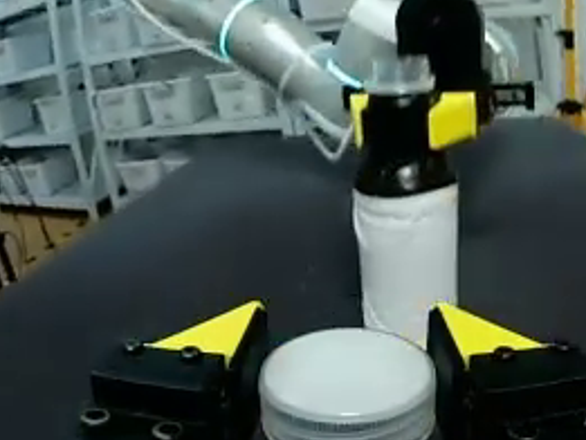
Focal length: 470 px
(1) Estimate the distance from the camera to the spot at (438,117). Round it. Tell me briefly.
Solution: Maybe 25 cm.
(2) How far away from the viewer does the spot at (326,367) sit? Round it. Answer in a sentence.
Solution: It's 10 cm away.
(3) Tell me how far into the scene the spot at (409,86) sits, measured from the camera. Round it. Tell me briefly.
Solution: Roughly 25 cm.
(4) Check which of the spot at (75,405) and the spot at (472,156) is farther from the camera. Answer in a sentence.
Solution: The spot at (472,156) is the more distant one.
